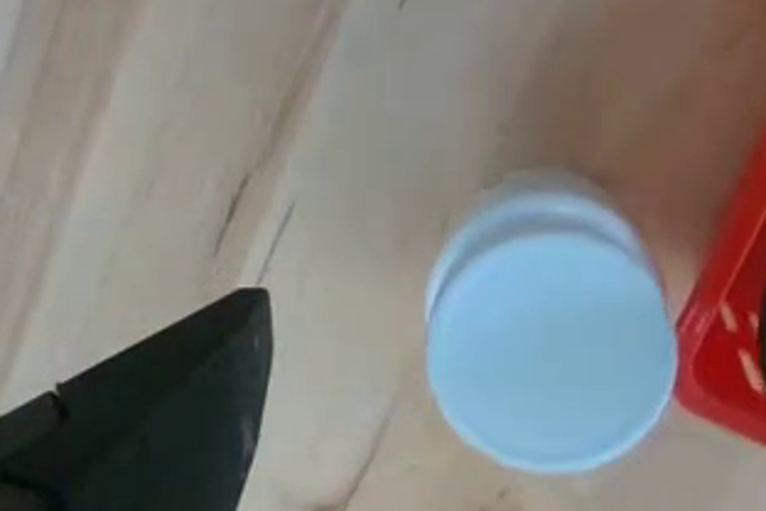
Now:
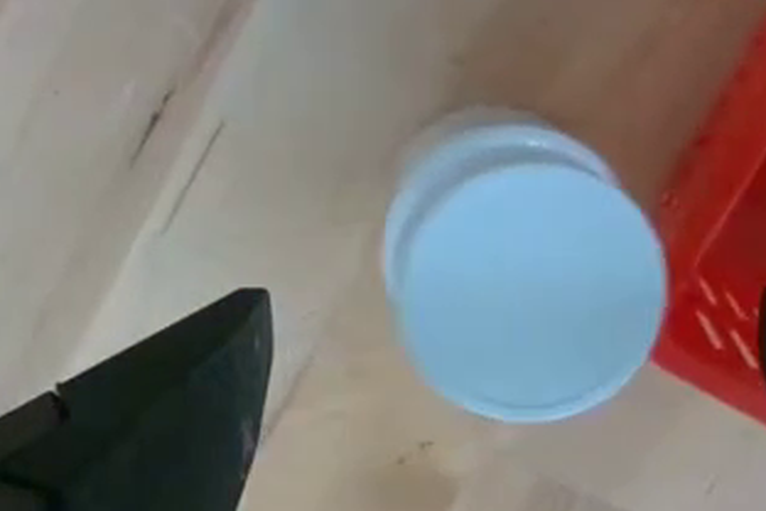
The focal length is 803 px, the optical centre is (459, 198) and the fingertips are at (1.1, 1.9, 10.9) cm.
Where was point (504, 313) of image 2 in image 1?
[526, 372]
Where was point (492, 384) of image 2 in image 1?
[521, 439]
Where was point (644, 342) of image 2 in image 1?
[663, 389]
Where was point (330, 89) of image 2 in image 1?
[385, 166]
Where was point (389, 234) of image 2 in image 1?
[428, 300]
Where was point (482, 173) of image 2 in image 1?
[502, 241]
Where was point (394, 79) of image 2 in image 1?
[442, 153]
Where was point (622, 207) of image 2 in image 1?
[626, 267]
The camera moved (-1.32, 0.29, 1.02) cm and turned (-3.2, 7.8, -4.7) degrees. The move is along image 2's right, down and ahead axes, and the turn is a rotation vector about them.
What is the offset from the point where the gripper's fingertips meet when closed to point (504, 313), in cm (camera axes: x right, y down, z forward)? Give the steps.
Match in image 1: (526, 372)
Lens distortion: small
Without the rotation = (526, 372) rotated by (3.2, -7.8, 4.7) degrees = (404, 326)
Parallax in x = 404 - 504 = -100 px
Pixels from centre = 404 - 459 = -55 px
Depth = (focal length * move right - pixels from centre * move ahead) / parallax = (803 * (-1.32) - (-55) * 1.02) / (-100) = (-1059.96 - (-56.1)) / (-100) = -1003.86 / (-100) = 10.0 cm
Right of the camera = (x - centre x) * depth / focal length = (504 - 459) * 10.0 / 803 = 0.6 cm
Down from the camera = (y - centre y) * depth / focal length = (313 - 198) * 10.0 / 803 = 1.4 cm
From the fingertips = (right, down, depth) - fingertips = (0.6, 1.4, 10.0) - (1.1, 1.9, 10.9) = (-0.5, -0.5, -0.9) cm
If I closed now, would that point be between the fingertips? yes
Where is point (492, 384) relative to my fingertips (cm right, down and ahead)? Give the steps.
Match in image 1: (521, 439)
Lens distortion: small
Without the rotation = (521, 439) rotated by (3.2, -7.8, 4.7) degrees = (394, 391)
Parallax in x = 394 - 492 = -98 px
Pixels from centre = 394 - 459 = -65 px
Depth = (focal length * move right - pixels from centre * move ahead) / parallax = (803 * (-1.32) - (-65) * 1.02) / (-98) = (-1059.96 - (-66.3)) / (-98) = -993.66 / (-98) = 10.1 cm
Right of the camera = (x - centre x) * depth / focal length = (492 - 459) * 10.1 / 803 = 0.4 cm
Down from the camera = (y - centre y) * depth / focal length = (384 - 198) * 10.1 / 803 = 2.3 cm
From the fingertips = (right, down, depth) - fingertips = (0.4, 2.3, 10.1) - (1.1, 1.9, 10.9) = (-0.7, 0.4, -0.8) cm
If I closed now, would that point be between the fingertips? yes
